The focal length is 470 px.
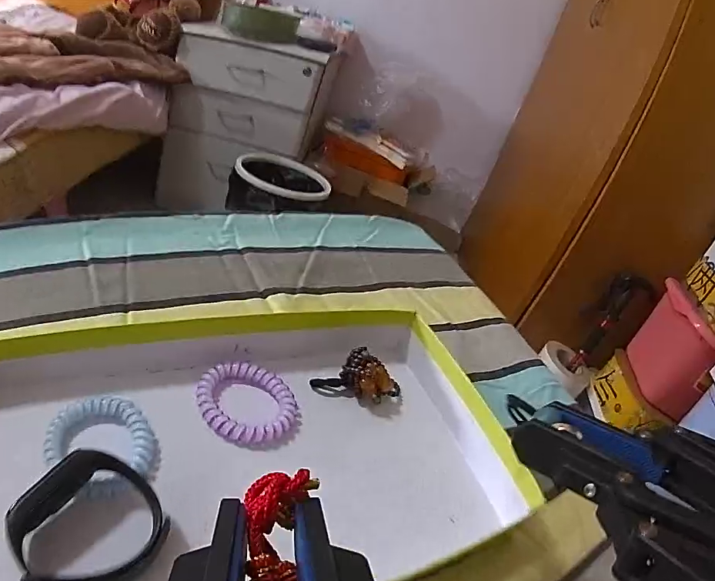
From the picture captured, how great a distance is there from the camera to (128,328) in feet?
0.704

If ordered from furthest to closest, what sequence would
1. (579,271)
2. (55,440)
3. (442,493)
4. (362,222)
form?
(579,271) > (362,222) > (442,493) > (55,440)

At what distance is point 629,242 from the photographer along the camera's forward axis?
2.937 feet

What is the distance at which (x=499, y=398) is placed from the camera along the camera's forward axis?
0.329 metres

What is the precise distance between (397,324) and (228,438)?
0.139m

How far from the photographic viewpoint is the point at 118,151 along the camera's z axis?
1.036 meters

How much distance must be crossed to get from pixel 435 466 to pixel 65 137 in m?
0.949

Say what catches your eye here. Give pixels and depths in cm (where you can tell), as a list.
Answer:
- amber beaded tie (364, 379)
- purple coil tie (248, 402)
- wardrobe (664, 121)
- lime-edged white tray (479, 406): 26.6 cm
- red knotted charm (275, 545)
- black wristband (87, 529): 15.1 cm

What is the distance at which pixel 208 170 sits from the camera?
128.8 centimetres

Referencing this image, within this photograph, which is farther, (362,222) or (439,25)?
(439,25)

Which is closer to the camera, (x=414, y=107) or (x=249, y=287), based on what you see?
(x=249, y=287)

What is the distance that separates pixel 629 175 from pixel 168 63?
1.114 meters

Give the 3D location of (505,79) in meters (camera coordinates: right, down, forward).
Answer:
(0.533, -0.752, 1.492)

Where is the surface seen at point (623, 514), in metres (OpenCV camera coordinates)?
(0.088, 0.064, 0.121)

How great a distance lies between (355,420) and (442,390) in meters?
0.064

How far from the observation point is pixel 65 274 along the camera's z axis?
0.887ft

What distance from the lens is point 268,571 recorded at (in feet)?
0.319

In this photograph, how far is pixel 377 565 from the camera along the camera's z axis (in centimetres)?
19.1
